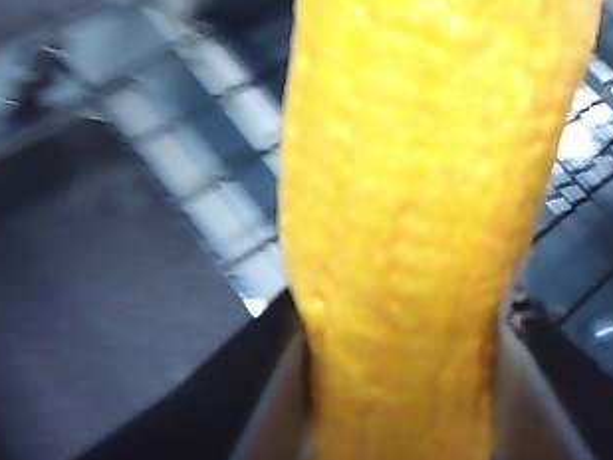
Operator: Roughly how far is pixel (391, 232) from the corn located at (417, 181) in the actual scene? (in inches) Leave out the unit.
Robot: 0.3
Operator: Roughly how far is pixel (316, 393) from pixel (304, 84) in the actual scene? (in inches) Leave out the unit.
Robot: 1.4
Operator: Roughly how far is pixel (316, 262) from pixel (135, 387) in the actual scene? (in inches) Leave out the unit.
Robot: 8.1
